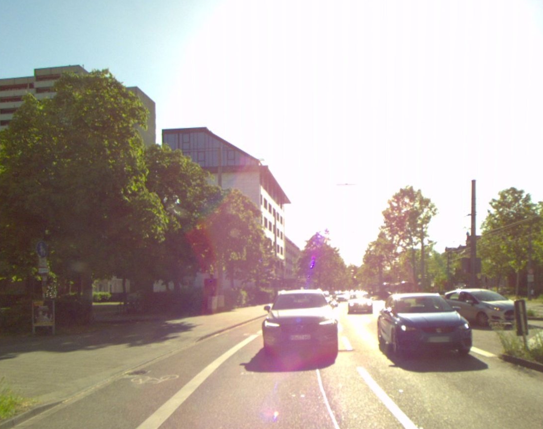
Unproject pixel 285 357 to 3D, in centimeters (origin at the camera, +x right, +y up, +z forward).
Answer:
(39, -372, 1127)

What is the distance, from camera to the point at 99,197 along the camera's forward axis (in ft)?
58.7

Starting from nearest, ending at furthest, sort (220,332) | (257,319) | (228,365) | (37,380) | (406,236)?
(37,380) → (228,365) → (220,332) → (257,319) → (406,236)

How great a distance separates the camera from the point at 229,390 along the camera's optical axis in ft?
25.1

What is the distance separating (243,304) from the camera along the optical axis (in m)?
40.6

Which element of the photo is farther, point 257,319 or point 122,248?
point 257,319

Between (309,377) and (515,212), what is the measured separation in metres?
43.1

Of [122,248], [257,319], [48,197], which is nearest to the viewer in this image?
[48,197]

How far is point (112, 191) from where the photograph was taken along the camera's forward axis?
1832 cm

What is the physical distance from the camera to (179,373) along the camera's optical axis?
9681 mm

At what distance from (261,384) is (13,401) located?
3.99 meters

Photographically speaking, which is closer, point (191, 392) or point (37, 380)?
point (191, 392)

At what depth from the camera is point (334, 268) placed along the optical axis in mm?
70491

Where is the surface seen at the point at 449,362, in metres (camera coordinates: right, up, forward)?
(3.84, -3.15, 9.02)

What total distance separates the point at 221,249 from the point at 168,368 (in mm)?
17713

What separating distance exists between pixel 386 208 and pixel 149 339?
113ft

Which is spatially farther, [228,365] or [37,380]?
[228,365]

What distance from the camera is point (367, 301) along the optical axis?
3015cm

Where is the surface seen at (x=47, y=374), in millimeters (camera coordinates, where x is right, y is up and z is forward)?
(-4761, -3429, 9543)

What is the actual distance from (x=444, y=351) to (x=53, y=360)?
9.88 metres

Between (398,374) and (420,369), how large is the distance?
2.31 feet

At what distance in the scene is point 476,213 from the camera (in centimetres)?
2458

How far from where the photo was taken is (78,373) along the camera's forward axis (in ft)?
31.8
